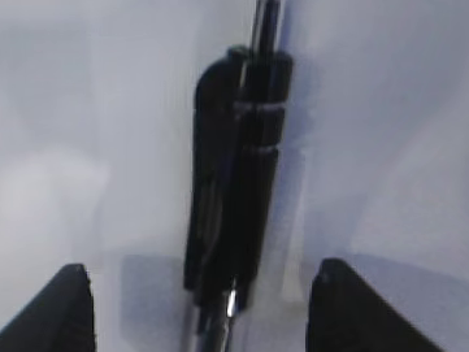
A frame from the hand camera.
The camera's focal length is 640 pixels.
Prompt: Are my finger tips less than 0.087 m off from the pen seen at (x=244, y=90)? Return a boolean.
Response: True

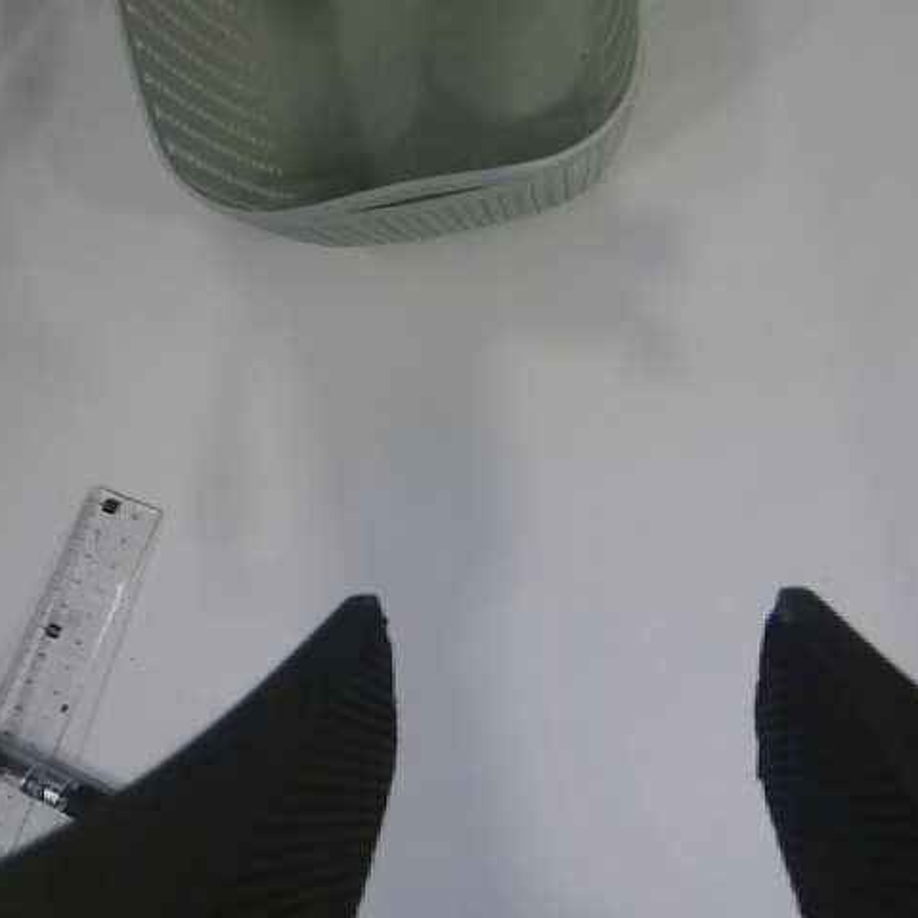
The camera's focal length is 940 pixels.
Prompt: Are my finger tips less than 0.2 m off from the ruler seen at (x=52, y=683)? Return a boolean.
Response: False

